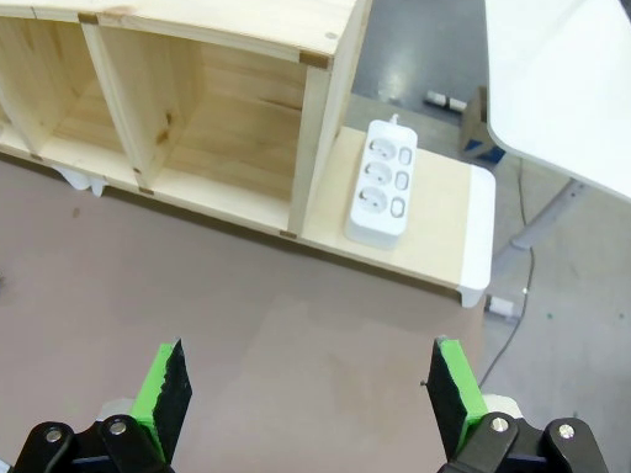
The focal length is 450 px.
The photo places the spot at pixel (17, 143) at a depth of 21 inches.
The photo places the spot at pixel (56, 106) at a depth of 21 inches.
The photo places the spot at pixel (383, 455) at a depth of 19 inches.
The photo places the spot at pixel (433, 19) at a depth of 93 inches.
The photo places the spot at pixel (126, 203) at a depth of 23 inches.
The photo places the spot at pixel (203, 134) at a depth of 23 inches.
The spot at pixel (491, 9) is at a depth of 39 inches.
